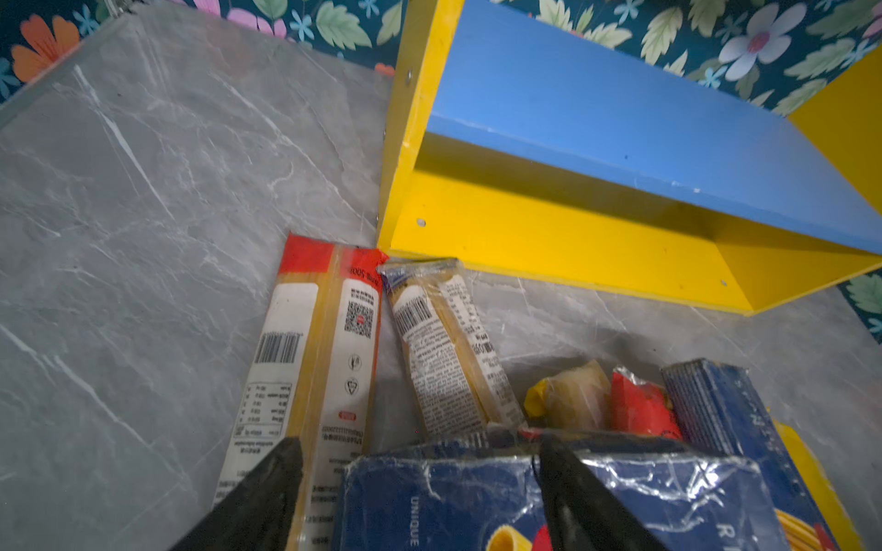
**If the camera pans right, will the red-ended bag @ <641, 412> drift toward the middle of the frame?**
Yes

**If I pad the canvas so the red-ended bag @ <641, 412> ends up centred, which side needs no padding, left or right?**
Left

